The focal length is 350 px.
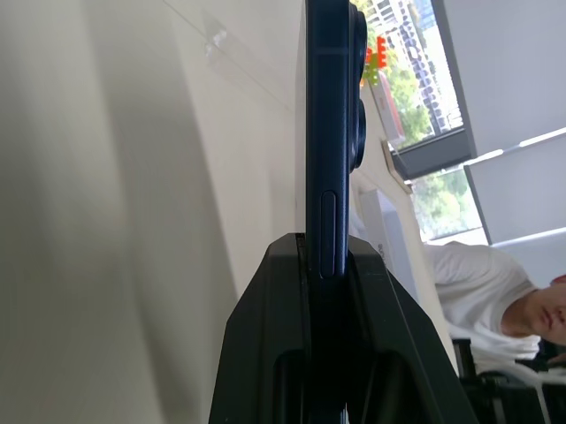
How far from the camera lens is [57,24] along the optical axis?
13.0 cm

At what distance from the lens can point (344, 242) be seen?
0.070 metres

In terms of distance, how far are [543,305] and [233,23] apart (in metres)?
1.136

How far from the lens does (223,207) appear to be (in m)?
0.187

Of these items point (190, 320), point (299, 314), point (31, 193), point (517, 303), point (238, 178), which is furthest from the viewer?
point (517, 303)

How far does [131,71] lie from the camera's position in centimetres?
15.7

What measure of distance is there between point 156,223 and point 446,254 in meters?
1.086

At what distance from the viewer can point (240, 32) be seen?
0.264 meters

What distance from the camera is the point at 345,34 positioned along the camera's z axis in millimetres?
71

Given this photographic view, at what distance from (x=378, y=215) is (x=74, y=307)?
38.4cm

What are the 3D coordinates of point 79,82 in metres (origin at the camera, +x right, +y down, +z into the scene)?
(-0.078, -0.051, 0.131)

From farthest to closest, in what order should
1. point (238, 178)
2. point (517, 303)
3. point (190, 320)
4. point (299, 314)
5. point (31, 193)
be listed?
point (517, 303) → point (238, 178) → point (190, 320) → point (31, 193) → point (299, 314)

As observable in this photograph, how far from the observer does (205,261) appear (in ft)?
0.536

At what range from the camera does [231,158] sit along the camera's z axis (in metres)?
0.206

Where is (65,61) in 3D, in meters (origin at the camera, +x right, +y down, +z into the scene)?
(-0.081, -0.058, 0.128)

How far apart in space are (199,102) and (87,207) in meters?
0.099

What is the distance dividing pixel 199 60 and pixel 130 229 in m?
0.123

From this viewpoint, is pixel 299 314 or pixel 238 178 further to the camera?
pixel 238 178

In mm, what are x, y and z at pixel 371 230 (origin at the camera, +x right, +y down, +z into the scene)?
(110, 19, 434)

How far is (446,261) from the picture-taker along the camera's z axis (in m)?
1.064

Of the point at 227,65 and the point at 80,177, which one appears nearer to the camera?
the point at 80,177

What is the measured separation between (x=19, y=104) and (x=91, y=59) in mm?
41
